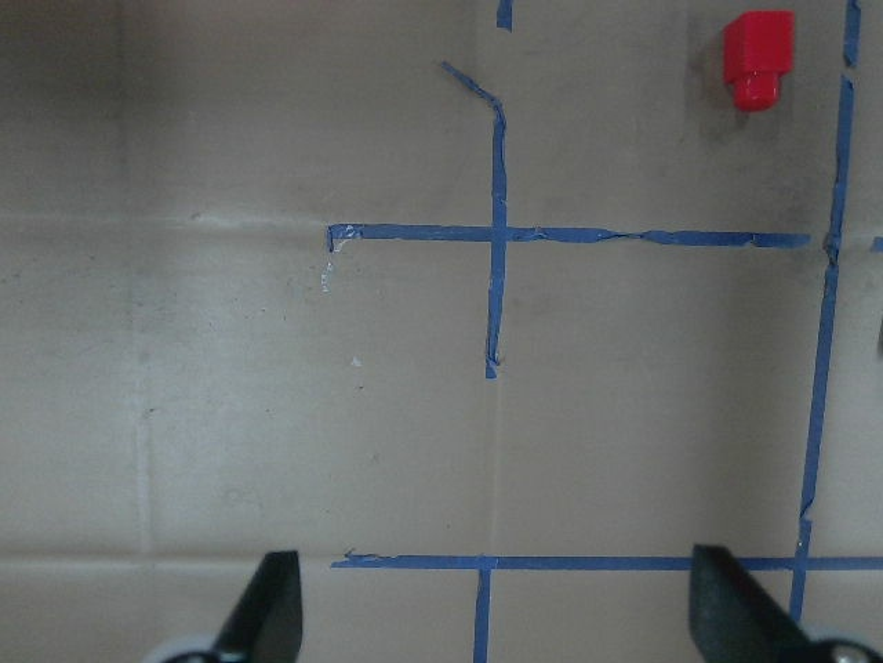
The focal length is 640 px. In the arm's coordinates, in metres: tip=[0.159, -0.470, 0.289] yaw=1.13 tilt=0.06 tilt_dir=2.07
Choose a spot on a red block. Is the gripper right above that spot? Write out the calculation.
Red block: pixel (759, 57)
Spot straight below the gripper: (448, 386)
Error right in the image: about 0.198 m
Error up in the image: about 0.210 m
Image right, in the arm's axes = (cos(yaw), sin(yaw)) = (cos(1.13), sin(1.13)) = (0.427, 0.904)
Image up, in the arm's axes = (-sin(yaw), cos(yaw)) = (-0.904, 0.427)
Move = error right * image right + error up * image up = 0.198 * (0.427, 0.904) + 0.210 * (-0.904, 0.427) = (-0.105, 0.269) m
Goal = tip + move = (0.159, -0.470) + (-0.105, 0.269) = (0.054, -0.201) m
Distance to move = sqrt((-0.105)^2 + 0.269^2) = 0.289 m
Lined up (within 0.02 m)? 0.289 >= 0.02, so no
